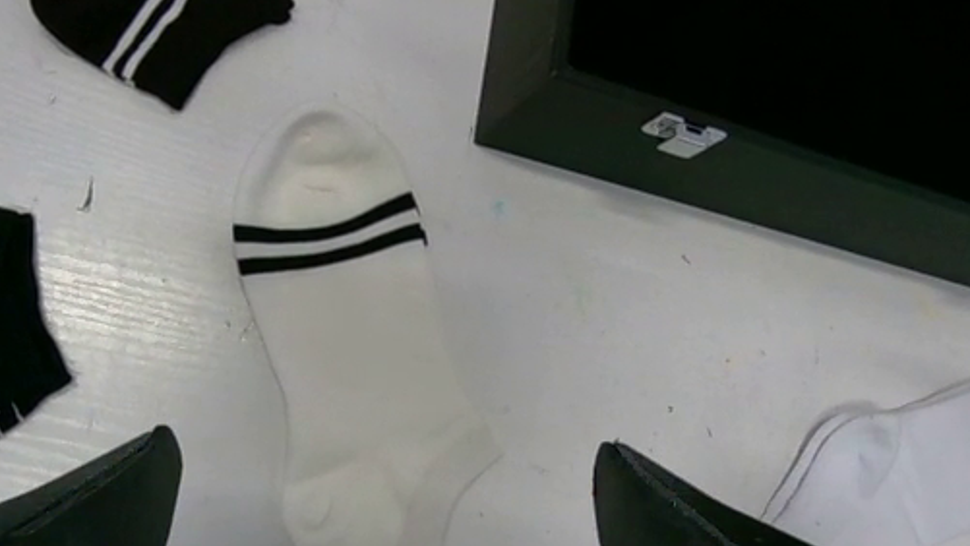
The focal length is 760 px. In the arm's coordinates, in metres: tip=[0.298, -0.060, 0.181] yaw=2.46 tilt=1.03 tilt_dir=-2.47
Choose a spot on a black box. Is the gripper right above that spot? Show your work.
Black box: pixel (850, 35)
Spot straight below the gripper: (262, 449)
Error right in the picture ≈ 0.272 m
Error up in the picture ≈ 0.206 m
Picture right, in the arm's axes = (cos(yaw), sin(yaw)) = (cos(2.46), sin(2.46)) = (-0.777, 0.630)
Picture up, in the arm's axes = (-sin(yaw), cos(yaw)) = (-0.630, -0.777)
Move = error right × picture right + error up × picture up = 0.272 × (-0.777, 0.630) + 0.206 × (-0.630, -0.777) = (-0.341, 0.011) m
New position = tip + move = (0.298, -0.060) + (-0.341, 0.011) = (-0.043, -0.049) m
Distance to move = √((-0.341)² + 0.011²) = 0.341 m
Lined up (within 0.02 m)? 0.341 ≥ 0.02, so no
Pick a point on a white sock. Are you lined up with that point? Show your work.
White sock: pixel (903, 481)
Spot straight below the gripper: (262, 449)
Error right in the picture ≈ 0.350 m
Error up in the picture ≈ -0.014 m
Picture right, in the arm's axes = (cos(yaw), sin(yaw)) = (cos(2.46), sin(2.46)) = (-0.777, 0.630)
Picture up, in the arm's axes = (-sin(yaw), cos(yaw)) = (-0.630, -0.777)
Move = error right × picture right + error up × picture up = 0.350 × (-0.777, 0.630) + (-0.014) × (-0.630, -0.777) = (-0.263, 0.231) m
New position = tip + move = (0.298, -0.060) + (-0.263, 0.231) = (0.035, 0.171) m
Distance to move = √((-0.263)² + 0.231²) = 0.350 m
Lined up (within 0.02 m)? 0.350 ≥ 0.02, so no
